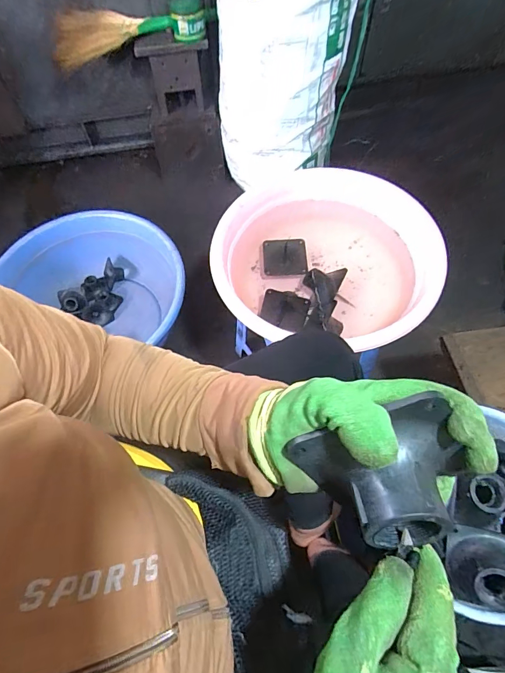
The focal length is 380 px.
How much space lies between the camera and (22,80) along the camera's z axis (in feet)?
5.101

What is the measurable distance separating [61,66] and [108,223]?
687 mm

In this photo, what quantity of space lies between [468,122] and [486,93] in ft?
0.380

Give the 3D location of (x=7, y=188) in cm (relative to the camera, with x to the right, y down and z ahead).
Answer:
(-117.7, -70.5, 182.8)

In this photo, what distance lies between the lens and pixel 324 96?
4.171ft

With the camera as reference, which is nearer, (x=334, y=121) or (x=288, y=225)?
(x=288, y=225)

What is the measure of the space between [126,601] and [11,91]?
2.021m

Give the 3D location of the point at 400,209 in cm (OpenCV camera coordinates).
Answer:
(30.7, -26.3, 82.3)

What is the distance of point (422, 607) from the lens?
0.190 m

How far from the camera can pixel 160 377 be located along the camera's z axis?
31.1 cm

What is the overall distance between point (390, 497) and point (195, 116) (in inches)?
64.57

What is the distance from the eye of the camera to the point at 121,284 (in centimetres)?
141.5

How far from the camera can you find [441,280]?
74.1cm

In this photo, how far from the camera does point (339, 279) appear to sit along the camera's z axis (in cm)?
79.9

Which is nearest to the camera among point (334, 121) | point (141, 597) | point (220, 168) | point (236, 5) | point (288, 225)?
point (141, 597)

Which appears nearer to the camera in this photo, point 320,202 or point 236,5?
point 320,202

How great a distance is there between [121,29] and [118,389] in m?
1.542

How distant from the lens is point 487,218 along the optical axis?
5.446 ft

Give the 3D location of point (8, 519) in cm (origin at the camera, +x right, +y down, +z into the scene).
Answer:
(-9.5, 7.1, 14.0)

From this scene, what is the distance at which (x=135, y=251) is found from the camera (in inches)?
52.57

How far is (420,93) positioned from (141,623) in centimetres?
214.4

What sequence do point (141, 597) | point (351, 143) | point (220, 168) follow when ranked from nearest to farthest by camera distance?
point (141, 597)
point (220, 168)
point (351, 143)

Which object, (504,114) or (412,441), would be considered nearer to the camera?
(412,441)
